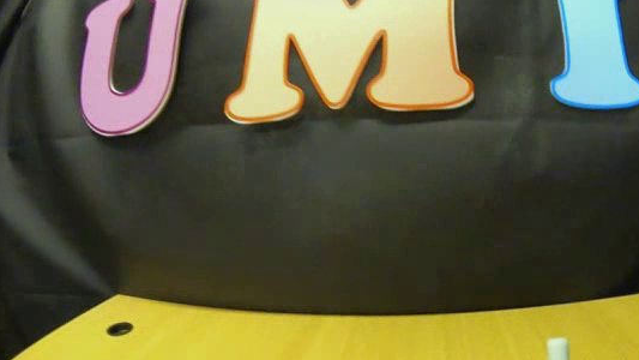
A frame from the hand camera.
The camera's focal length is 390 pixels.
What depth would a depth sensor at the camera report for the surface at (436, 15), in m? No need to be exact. 0.50
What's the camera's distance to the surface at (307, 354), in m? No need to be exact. 0.46
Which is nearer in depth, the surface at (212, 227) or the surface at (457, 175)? surface at (457, 175)
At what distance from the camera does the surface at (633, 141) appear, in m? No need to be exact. 0.44
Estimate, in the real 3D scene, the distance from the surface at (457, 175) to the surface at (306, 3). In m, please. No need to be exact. 0.38
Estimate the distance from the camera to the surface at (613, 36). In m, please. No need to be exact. 0.44
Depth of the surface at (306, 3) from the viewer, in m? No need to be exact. 0.54
